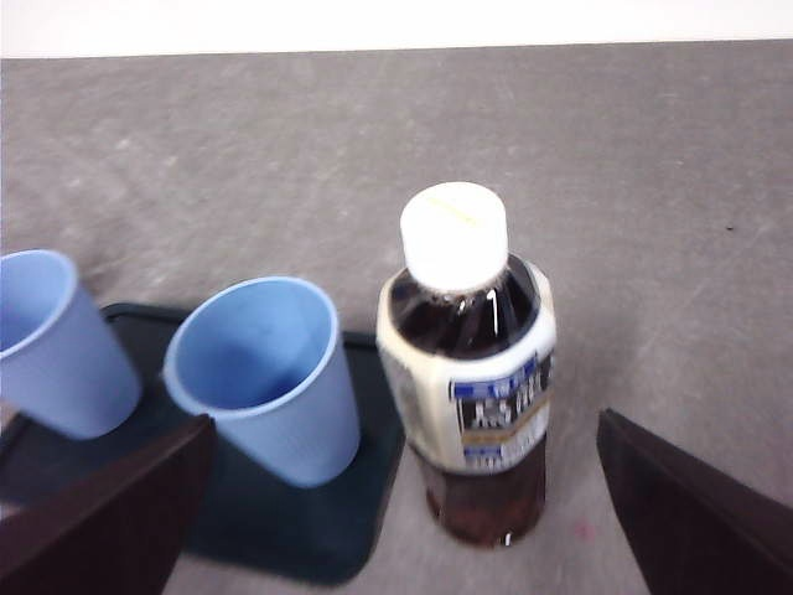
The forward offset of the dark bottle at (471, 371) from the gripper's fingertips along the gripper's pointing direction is 4.7 centimetres.
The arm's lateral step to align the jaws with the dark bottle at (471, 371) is 1.9 centimetres to the right.
